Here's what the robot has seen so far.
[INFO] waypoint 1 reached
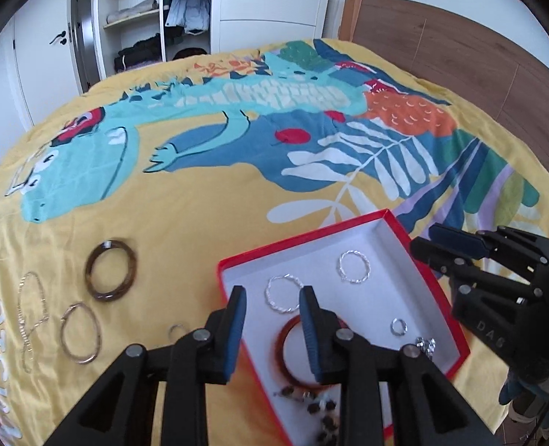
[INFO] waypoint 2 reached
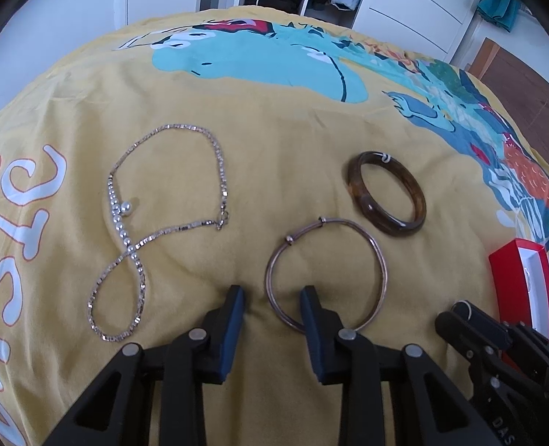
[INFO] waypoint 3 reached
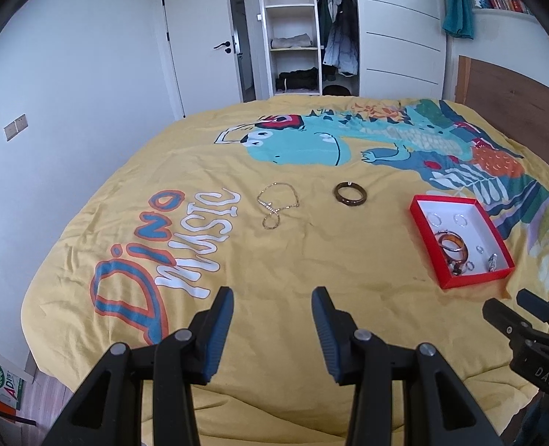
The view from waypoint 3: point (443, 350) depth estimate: 21.1 cm
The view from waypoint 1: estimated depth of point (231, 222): 25.5 cm
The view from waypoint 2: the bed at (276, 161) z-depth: 14.6 cm
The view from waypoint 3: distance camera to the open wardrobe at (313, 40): 127.1 cm
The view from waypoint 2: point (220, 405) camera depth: 7.1 cm
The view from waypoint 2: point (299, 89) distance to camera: 20.5 cm
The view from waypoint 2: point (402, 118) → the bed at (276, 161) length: 20.5 cm
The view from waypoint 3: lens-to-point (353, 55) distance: 122.2 cm
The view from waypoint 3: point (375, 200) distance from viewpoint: 46.5 cm
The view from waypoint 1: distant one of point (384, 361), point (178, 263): Point (178, 263)
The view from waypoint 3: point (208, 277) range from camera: 34.0 cm
